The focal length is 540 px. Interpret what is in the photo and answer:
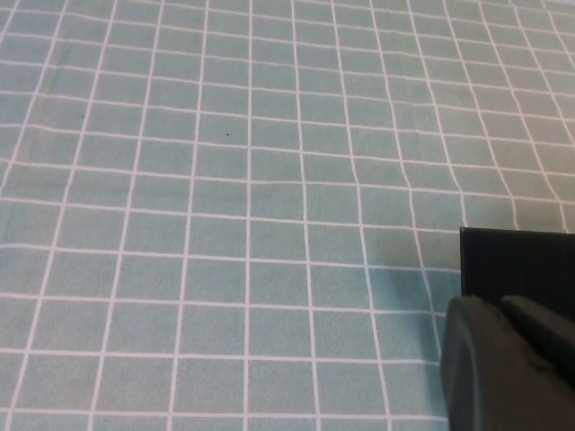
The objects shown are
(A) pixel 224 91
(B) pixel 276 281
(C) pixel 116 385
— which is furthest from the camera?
(A) pixel 224 91

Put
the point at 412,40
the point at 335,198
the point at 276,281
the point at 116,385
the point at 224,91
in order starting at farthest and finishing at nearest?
the point at 412,40, the point at 224,91, the point at 335,198, the point at 276,281, the point at 116,385

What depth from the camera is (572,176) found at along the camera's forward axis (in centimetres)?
52.7

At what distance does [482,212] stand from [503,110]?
148mm

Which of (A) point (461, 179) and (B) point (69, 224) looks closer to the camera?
(B) point (69, 224)

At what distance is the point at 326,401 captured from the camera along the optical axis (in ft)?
1.192

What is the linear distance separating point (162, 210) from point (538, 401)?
385mm

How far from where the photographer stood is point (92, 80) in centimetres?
50.6

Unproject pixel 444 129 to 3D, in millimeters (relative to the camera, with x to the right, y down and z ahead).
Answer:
(158, -93, 538)

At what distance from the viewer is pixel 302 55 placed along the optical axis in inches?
22.52

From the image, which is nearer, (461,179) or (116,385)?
(116,385)

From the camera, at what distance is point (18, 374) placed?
0.345 meters

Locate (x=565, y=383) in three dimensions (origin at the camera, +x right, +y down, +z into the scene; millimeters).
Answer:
(41, 23, 79)

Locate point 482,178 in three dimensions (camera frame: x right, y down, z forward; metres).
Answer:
(0.185, -0.042, 0.507)

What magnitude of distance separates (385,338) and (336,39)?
0.348m

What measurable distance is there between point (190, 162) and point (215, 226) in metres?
0.070

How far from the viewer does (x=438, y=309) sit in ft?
1.371

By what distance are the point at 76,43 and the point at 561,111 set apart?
0.501m

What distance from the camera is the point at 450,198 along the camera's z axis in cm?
48.6

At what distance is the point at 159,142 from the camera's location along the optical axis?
474 mm

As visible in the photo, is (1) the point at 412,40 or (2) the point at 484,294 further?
(1) the point at 412,40

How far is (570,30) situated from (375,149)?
36.3 cm

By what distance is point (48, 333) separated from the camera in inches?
14.30
